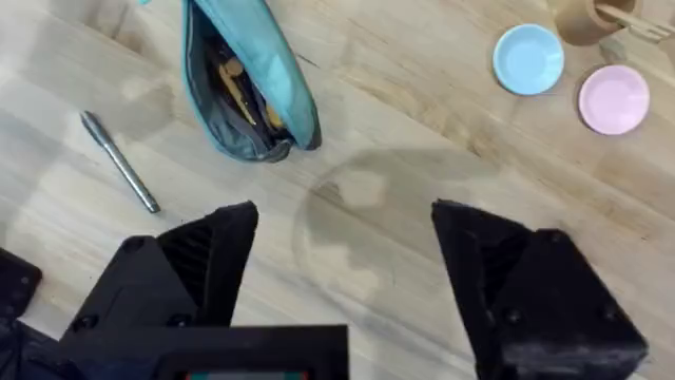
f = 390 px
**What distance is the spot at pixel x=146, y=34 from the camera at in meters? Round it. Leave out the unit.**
0.45

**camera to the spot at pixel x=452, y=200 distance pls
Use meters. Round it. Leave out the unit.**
0.46

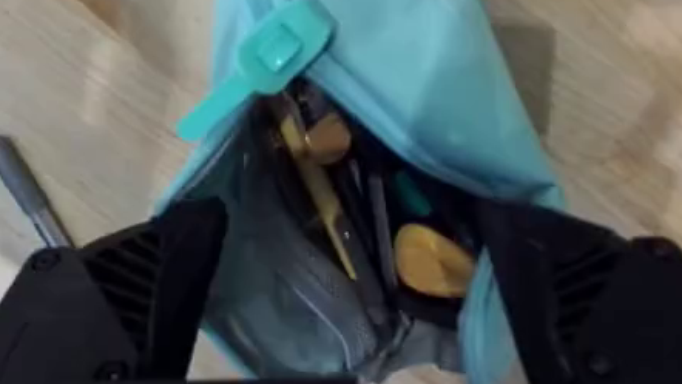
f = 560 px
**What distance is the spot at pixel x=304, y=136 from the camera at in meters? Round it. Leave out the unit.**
0.24

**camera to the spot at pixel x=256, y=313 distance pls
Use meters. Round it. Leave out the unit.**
0.23

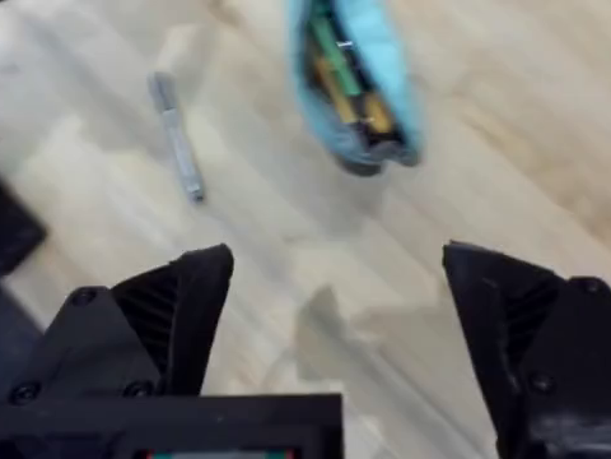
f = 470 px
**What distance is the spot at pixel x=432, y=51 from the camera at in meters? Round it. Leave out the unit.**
0.47

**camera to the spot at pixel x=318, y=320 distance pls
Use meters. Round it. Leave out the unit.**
0.45

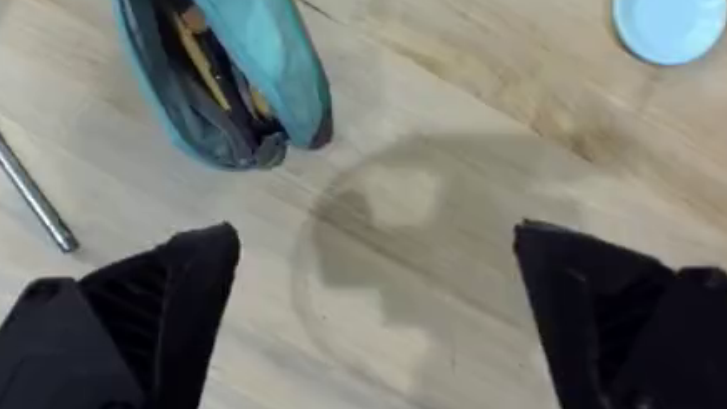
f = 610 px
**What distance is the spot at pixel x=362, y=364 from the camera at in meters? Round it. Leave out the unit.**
0.47

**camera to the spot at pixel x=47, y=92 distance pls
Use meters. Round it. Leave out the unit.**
0.45

